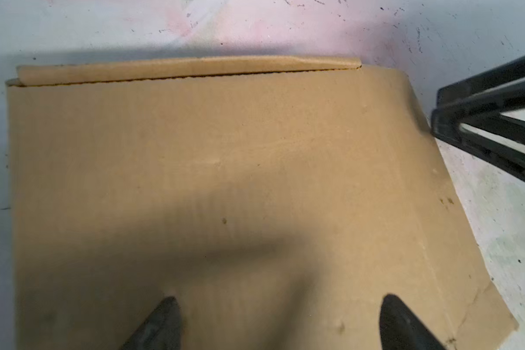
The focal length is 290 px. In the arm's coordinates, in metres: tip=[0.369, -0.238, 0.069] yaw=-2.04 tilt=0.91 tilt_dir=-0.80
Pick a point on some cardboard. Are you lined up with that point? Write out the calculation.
Cardboard: at (256, 192)
Where the gripper would land if lowered straight down: (265, 306)
Offset right in the picture ≈ -0.003 m
Offset up in the picture ≈ 0.038 m
Picture right, in the arm's axes = (cos(yaw), sin(yaw)) = (cos(-2.04), sin(-2.04)) = (-0.452, -0.892)
Picture up, in the arm's axes = (-sin(yaw), cos(yaw)) = (0.892, -0.452)
Move = offset right · picture right + offset up · picture up = -0.003 · (-0.452, -0.892) + 0.038 · (0.892, -0.452) = (0.035, -0.015) m
New position = tip + move = (0.369, -0.238) + (0.035, -0.015) = (0.404, -0.253) m
Distance to move = √(0.035² + (-0.015)²) = 0.038 m
Lined up (within 0.02 m)? 0.038 ≥ 0.02, so no
